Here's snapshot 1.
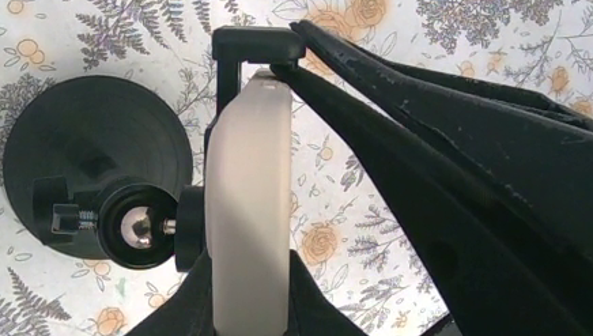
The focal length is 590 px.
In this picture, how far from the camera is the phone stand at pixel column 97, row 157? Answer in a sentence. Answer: The camera is separated from the phone stand at pixel column 97, row 157 by 34.3cm.
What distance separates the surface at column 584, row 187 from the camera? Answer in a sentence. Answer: The range from the camera to the surface at column 584, row 187 is 10.8cm.
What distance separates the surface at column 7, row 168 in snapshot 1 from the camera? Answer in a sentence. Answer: In camera coordinates, the surface at column 7, row 168 in snapshot 1 has a depth of 33.2cm.
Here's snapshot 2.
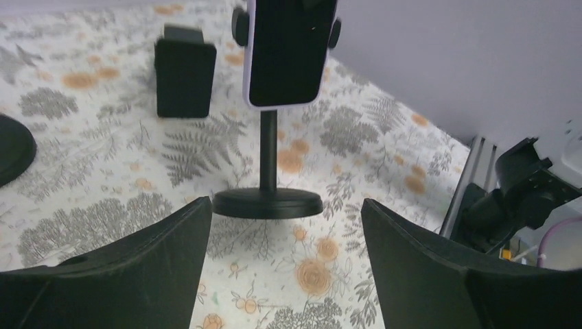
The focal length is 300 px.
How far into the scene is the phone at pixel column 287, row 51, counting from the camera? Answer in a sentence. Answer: The photo places the phone at pixel column 287, row 51 at a depth of 23.9cm.
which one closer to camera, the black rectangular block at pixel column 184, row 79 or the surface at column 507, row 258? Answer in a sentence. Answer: Of the black rectangular block at pixel column 184, row 79 and the surface at column 507, row 258, the lower depth value goes to the black rectangular block at pixel column 184, row 79.
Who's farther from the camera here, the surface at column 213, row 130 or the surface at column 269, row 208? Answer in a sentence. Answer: Between the surface at column 213, row 130 and the surface at column 269, row 208, the greater distance from the camera belongs to the surface at column 213, row 130.
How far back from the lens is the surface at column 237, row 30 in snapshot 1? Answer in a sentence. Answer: The depth of the surface at column 237, row 30 in snapshot 1 is 15.2cm.
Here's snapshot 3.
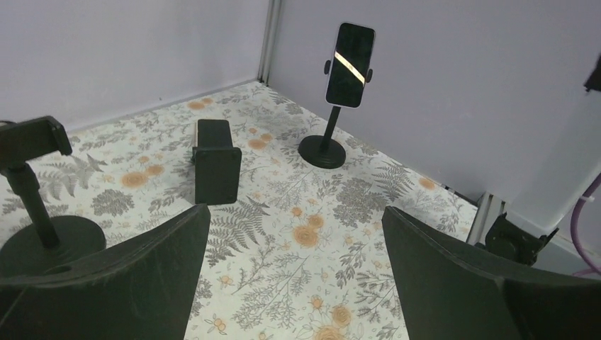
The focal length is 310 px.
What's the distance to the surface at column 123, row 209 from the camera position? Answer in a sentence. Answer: The depth at the surface at column 123, row 209 is 47.7cm.
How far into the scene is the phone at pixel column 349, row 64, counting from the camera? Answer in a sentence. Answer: The camera's distance to the phone at pixel column 349, row 64 comes out to 56.0cm.
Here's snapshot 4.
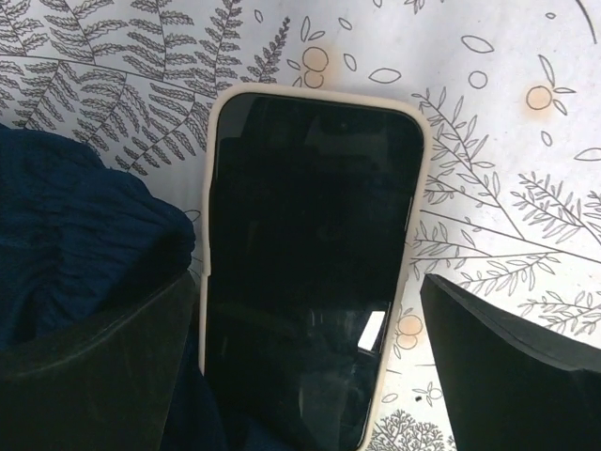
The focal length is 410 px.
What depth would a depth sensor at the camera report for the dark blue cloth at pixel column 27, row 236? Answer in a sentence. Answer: Relative to the camera, the dark blue cloth at pixel column 27, row 236 sits at a depth of 13.7cm.
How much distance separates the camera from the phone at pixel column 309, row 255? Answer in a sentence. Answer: The range from the camera to the phone at pixel column 309, row 255 is 14.9cm.
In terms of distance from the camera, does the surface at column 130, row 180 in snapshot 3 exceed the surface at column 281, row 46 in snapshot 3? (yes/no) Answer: no
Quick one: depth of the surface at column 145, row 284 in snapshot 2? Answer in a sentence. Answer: From the lens, the surface at column 145, row 284 in snapshot 2 is about 8.3cm away.
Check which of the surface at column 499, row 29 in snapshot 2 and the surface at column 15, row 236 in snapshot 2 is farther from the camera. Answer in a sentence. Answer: As for the surface at column 499, row 29 in snapshot 2 and the surface at column 15, row 236 in snapshot 2, the farther away is the surface at column 499, row 29 in snapshot 2.
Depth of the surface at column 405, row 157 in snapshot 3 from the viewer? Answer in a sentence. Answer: The photo places the surface at column 405, row 157 in snapshot 3 at a depth of 84.7cm.
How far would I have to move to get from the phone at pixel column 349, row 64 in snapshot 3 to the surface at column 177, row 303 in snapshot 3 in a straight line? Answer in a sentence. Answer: Taking depth into account, the phone at pixel column 349, row 64 in snapshot 3 and the surface at column 177, row 303 in snapshot 3 are 53.0cm apart.
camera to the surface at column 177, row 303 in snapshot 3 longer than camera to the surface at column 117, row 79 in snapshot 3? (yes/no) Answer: no
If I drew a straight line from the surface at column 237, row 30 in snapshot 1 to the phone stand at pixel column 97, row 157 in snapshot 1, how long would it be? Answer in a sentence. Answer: In the real scene, the surface at column 237, row 30 in snapshot 1 and the phone stand at pixel column 97, row 157 in snapshot 1 are separated by 21.9cm, point to point.
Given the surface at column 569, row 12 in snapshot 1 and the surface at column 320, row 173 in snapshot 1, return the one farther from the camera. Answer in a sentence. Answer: Ranking the surface at column 569, row 12 in snapshot 1 and the surface at column 320, row 173 in snapshot 1 by depth, the farther comes out as the surface at column 569, row 12 in snapshot 1.
